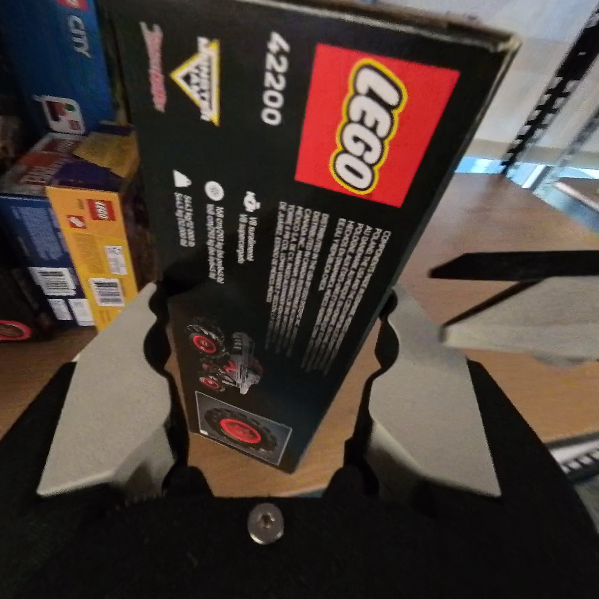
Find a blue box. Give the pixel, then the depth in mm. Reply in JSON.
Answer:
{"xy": [36, 38], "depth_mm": 235}

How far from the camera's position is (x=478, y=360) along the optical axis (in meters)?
0.366

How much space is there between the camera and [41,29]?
232 millimetres

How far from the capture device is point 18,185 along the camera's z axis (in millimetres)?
205

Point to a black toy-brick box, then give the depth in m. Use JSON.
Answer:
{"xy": [306, 135], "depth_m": 0.077}

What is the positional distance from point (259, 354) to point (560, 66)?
0.936m

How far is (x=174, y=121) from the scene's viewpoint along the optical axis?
0.267 ft

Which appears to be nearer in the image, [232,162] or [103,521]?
[103,521]

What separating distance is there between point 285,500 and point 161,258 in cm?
9.4

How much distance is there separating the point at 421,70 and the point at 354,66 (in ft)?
0.043

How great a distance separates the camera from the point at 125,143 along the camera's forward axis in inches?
9.93

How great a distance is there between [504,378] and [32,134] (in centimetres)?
52.2

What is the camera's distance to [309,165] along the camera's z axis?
8.1cm

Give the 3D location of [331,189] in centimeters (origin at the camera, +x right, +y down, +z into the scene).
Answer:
(0.7, -2.9, 8.4)

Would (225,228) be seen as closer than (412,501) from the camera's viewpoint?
No

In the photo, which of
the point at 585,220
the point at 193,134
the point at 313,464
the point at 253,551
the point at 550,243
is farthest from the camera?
the point at 585,220

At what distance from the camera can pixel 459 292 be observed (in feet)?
1.475

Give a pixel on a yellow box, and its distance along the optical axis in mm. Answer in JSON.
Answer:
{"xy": [93, 252], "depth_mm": 223}

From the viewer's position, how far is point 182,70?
7.3 cm

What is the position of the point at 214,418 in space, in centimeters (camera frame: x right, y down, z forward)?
(-5.1, 7.0, 17.7)
